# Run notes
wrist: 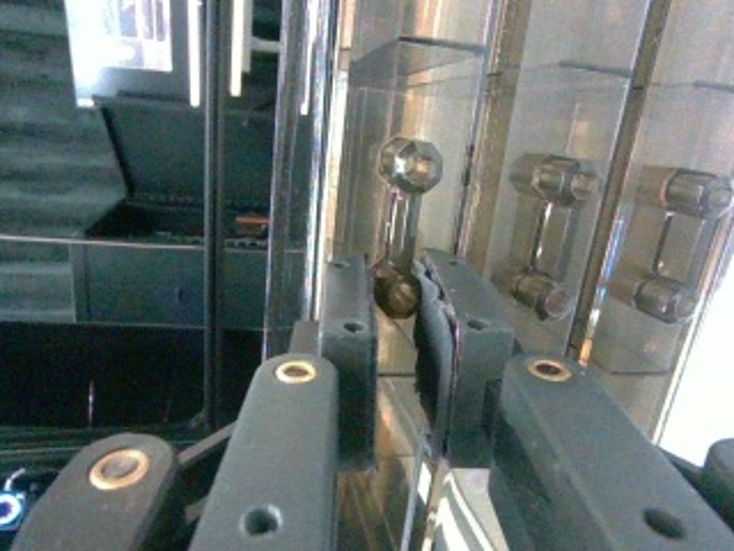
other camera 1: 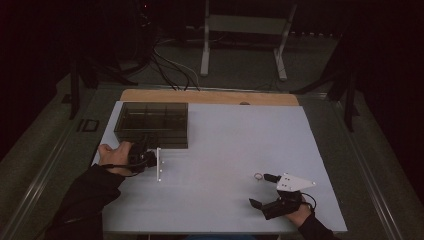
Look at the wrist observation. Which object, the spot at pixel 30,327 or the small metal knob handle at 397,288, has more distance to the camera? the spot at pixel 30,327
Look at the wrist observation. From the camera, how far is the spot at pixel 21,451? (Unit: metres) 1.090 m
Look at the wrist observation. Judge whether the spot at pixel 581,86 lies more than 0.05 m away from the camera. yes
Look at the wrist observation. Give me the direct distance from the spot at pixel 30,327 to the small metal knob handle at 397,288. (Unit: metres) 1.448 m
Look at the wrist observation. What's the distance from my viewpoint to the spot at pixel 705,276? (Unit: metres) 0.125 m
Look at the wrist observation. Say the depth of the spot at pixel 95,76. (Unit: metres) 1.524 m
